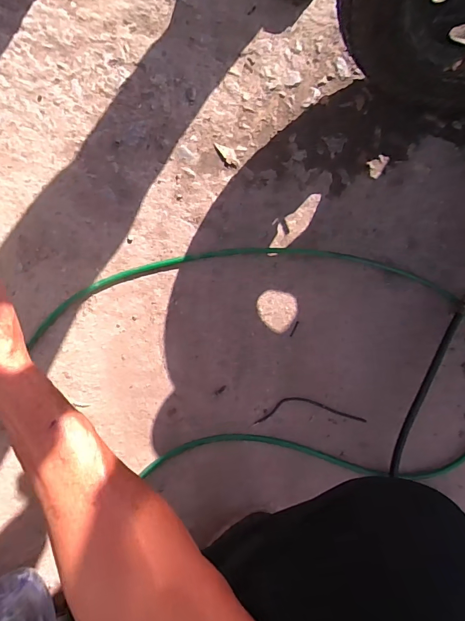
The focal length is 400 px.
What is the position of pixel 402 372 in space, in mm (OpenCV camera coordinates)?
(245, 89, 570)

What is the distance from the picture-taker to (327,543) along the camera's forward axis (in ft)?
1.053

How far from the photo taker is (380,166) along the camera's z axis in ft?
1.978

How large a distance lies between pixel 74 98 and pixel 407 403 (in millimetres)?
645

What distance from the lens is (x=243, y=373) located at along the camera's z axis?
57.3 cm

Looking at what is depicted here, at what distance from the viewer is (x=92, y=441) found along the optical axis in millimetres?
309

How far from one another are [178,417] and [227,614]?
33.3 centimetres

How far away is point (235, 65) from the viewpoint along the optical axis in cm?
59.8

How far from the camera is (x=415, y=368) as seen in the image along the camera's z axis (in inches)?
22.35

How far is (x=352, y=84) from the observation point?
2.009 feet

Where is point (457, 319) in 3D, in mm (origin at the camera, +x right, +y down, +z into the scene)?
(326, 12, 570)

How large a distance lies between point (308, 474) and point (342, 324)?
22.6 cm

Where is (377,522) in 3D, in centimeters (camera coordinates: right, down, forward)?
(11.0, 16.0, 30.0)

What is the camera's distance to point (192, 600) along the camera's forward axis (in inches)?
9.95

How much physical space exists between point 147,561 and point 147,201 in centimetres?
45.9

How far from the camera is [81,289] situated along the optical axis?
56.9cm

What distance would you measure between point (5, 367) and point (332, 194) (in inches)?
19.23

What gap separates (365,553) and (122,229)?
48.3 cm
